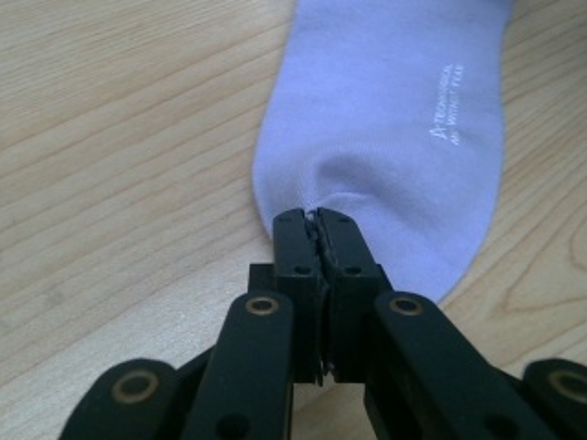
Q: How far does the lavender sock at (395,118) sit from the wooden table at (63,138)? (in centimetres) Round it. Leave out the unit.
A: 12
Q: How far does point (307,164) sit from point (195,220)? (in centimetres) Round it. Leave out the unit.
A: 4
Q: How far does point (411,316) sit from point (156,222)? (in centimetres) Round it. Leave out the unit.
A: 9
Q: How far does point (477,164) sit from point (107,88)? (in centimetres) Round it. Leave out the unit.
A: 13
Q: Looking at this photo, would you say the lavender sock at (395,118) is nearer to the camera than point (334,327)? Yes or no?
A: No
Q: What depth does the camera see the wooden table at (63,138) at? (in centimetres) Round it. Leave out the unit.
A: 14
